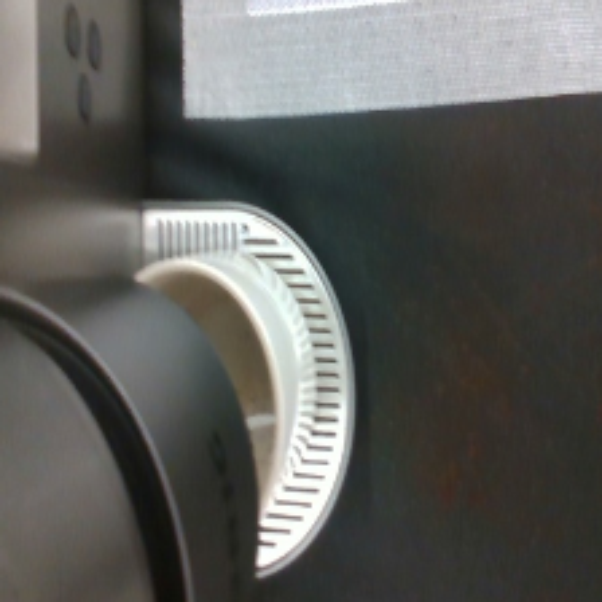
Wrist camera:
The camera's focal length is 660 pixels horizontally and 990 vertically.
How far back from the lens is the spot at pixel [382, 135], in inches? 15.7
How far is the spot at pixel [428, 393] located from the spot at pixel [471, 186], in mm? 86
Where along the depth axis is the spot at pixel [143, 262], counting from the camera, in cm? 39.8
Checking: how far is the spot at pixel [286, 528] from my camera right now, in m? 0.388
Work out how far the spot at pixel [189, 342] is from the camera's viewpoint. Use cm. 19.5
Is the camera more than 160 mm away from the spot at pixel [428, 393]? yes
